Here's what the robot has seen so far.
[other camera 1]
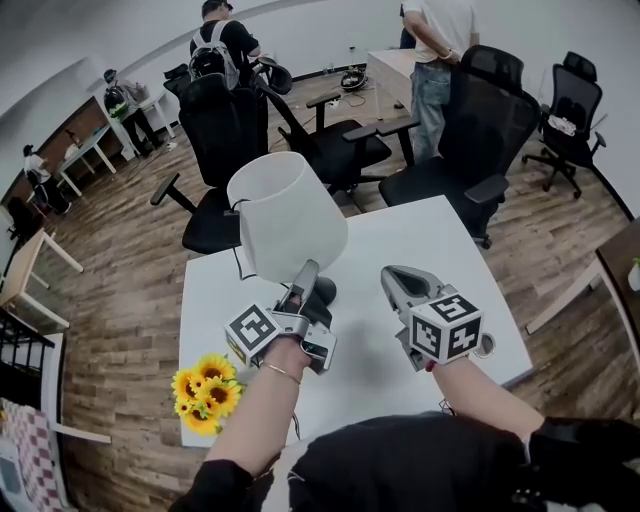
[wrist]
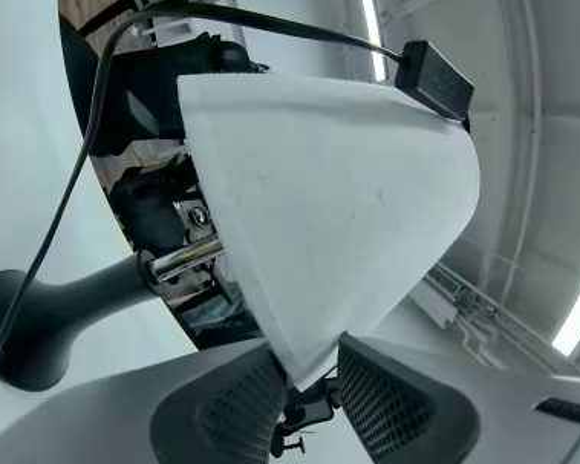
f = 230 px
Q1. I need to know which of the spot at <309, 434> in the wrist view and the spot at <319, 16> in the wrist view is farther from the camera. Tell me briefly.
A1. The spot at <319, 16> in the wrist view.

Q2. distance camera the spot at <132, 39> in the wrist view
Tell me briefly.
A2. Roughly 210 cm from the viewpoint.

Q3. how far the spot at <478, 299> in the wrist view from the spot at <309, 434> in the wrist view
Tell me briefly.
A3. It comes to 270 cm.

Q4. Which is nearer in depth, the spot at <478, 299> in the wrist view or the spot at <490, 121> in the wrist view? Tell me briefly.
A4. The spot at <490, 121> in the wrist view is nearer the lens.

